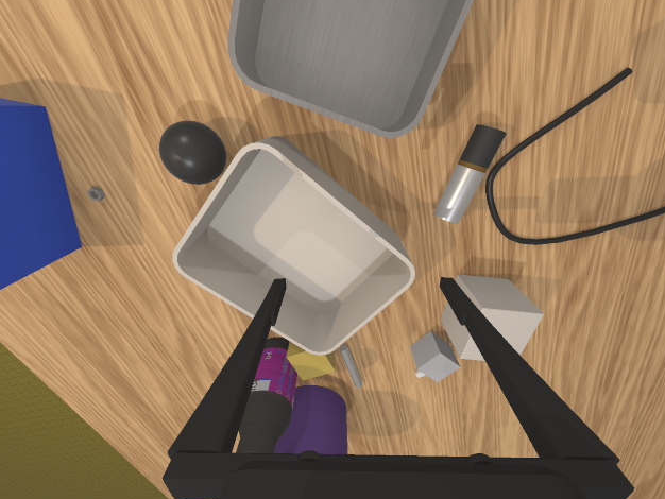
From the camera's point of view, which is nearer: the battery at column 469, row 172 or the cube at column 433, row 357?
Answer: Looks like the battery.
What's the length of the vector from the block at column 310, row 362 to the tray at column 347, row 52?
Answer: Roughly 257 millimetres.
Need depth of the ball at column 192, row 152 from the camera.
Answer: Around 175 millimetres.
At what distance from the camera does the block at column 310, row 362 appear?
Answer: It's roughly 265 millimetres from the lens.
